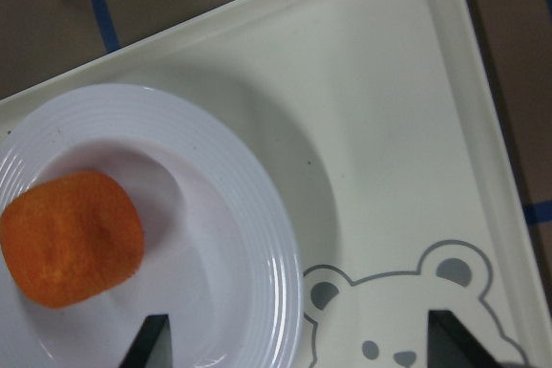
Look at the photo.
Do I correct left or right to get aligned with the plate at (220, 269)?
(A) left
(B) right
A
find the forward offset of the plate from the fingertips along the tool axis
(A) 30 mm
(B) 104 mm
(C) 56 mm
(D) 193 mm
B
